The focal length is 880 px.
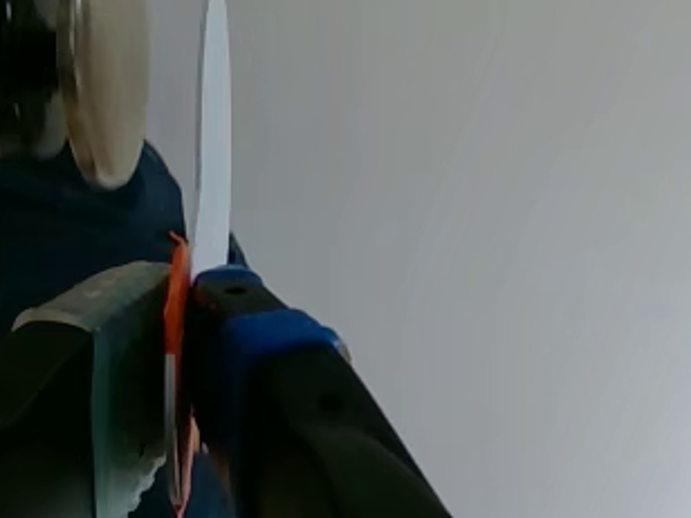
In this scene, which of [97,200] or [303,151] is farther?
[303,151]

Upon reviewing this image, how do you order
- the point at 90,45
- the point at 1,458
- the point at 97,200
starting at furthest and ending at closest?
the point at 97,200, the point at 90,45, the point at 1,458

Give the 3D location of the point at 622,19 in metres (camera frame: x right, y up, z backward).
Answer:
(0.270, 0.235, -0.889)

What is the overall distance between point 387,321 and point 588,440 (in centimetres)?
34.3

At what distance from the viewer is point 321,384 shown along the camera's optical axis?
96 mm

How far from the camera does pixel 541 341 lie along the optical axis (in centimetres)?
110.5

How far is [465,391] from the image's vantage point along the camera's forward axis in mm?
1145

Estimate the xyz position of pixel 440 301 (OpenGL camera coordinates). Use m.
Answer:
(0.112, -0.051, -1.067)

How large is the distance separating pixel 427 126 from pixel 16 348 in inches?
34.19

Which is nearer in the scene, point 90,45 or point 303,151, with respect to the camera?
point 90,45

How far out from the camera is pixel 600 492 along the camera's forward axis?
1.26 metres

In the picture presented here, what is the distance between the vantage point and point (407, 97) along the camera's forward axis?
92.2 centimetres

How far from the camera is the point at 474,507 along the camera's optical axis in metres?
1.27

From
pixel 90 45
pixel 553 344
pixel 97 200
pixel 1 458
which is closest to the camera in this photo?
pixel 1 458

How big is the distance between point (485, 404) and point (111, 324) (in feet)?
3.59

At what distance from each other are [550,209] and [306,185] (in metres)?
0.27

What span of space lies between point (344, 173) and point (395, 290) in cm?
16.9

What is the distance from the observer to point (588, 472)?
4.048 ft

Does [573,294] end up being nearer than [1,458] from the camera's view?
No

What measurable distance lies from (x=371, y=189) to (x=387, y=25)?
18.3cm

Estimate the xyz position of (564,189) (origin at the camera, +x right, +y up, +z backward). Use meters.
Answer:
(0.238, 0.076, -0.988)

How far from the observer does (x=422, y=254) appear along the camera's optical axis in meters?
1.03

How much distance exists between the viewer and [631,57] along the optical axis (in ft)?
2.99
